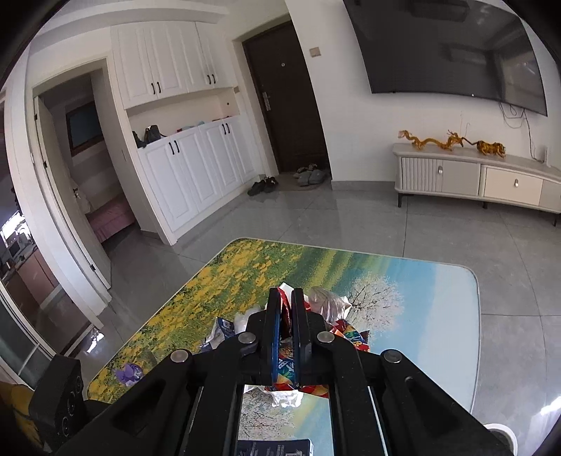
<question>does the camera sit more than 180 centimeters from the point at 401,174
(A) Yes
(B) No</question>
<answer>B</answer>
